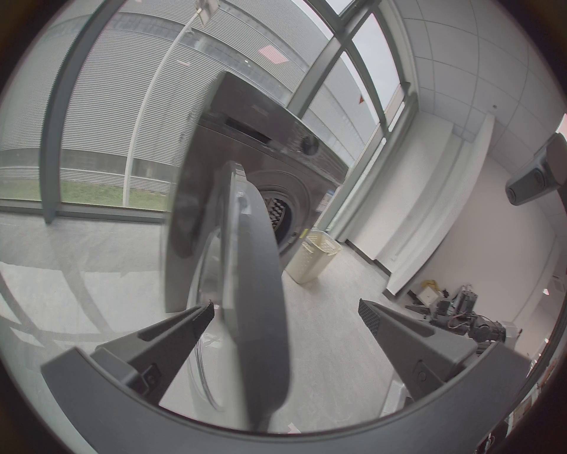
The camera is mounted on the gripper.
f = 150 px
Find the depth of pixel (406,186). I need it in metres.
2.019
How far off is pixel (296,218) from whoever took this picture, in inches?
24.0
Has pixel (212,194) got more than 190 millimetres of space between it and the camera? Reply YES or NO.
YES.
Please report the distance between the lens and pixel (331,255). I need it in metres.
1.121
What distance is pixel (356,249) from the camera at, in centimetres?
260.7
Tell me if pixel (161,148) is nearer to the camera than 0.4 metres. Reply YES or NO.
NO.
